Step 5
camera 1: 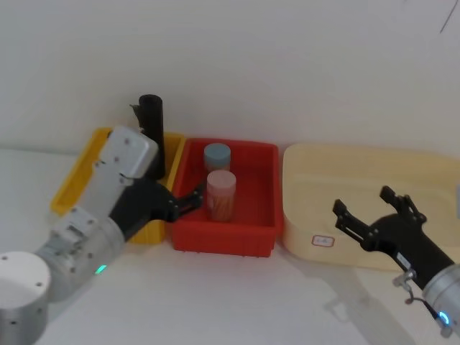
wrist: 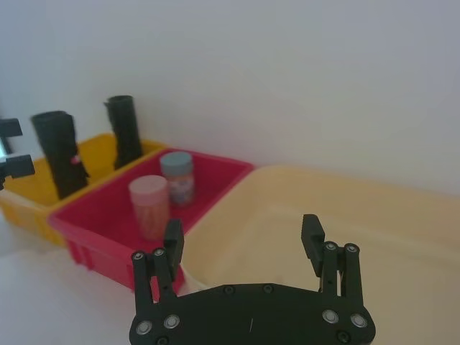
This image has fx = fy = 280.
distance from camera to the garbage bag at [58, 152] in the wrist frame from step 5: 0.403 m
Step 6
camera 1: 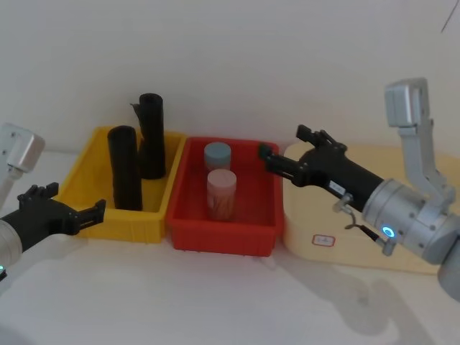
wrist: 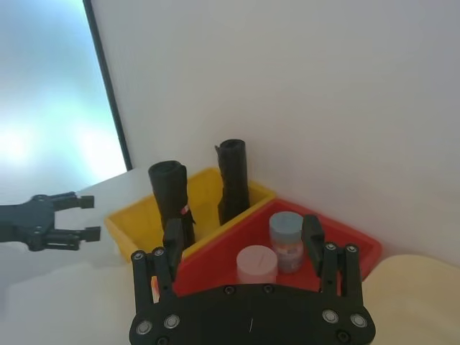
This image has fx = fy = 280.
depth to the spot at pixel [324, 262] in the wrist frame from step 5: 0.141 m
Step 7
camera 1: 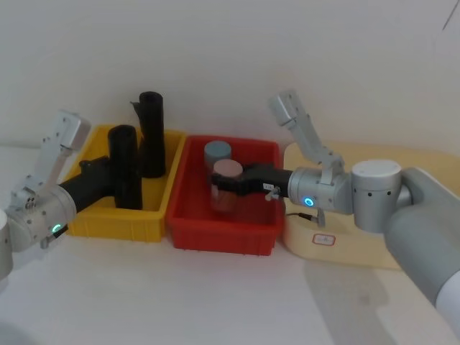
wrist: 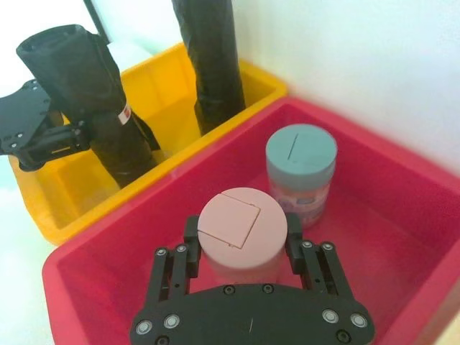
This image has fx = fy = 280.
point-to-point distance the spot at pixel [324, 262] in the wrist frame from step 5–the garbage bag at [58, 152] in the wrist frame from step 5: 0.401 m
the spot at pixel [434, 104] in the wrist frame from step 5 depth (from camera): 0.319 m
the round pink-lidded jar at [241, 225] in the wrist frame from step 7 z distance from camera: 0.147 m
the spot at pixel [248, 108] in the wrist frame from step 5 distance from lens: 0.429 m
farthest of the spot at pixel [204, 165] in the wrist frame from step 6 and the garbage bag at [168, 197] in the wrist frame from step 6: the spot at pixel [204, 165] in the wrist frame from step 6
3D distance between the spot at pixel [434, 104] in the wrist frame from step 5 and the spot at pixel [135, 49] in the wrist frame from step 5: 0.451 m
